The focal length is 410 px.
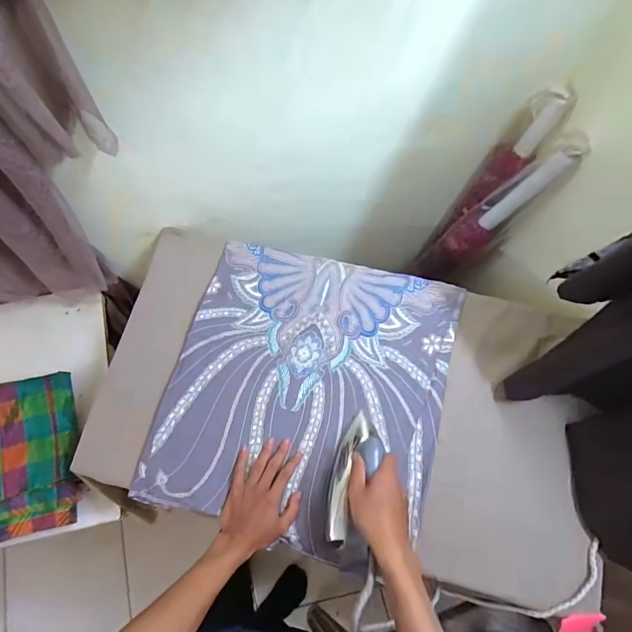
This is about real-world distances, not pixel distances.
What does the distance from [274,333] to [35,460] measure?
463 millimetres

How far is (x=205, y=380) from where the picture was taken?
64.5 centimetres

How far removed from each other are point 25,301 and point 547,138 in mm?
1015

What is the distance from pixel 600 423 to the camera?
2.073ft

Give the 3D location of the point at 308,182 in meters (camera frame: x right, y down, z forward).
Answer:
(-0.023, -0.245, 0.831)

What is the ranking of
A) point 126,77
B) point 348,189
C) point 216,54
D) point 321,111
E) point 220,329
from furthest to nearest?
point 348,189
point 321,111
point 220,329
point 216,54
point 126,77

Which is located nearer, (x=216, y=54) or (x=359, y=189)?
(x=216, y=54)

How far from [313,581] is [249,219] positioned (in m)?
1.10

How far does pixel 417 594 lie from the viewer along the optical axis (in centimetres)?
39.6

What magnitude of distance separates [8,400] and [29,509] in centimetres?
20.3

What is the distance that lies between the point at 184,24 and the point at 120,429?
21.94 inches

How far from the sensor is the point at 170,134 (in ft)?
2.08

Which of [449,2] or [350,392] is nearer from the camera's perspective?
[350,392]

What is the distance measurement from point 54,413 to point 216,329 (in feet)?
1.10

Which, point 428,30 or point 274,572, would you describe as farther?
point 274,572

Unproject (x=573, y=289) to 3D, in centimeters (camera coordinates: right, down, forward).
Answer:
(31.1, -2.4, 56.2)

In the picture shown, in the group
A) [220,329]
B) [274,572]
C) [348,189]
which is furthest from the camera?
[274,572]

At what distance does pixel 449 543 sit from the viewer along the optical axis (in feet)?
2.35

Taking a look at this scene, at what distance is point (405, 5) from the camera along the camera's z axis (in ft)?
2.08

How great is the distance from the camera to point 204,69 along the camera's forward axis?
60.4 cm

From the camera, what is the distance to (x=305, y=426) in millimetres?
621

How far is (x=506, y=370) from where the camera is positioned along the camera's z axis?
72.9 centimetres

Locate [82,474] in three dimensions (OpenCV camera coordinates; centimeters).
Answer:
(-36.1, 24.5, 55.5)
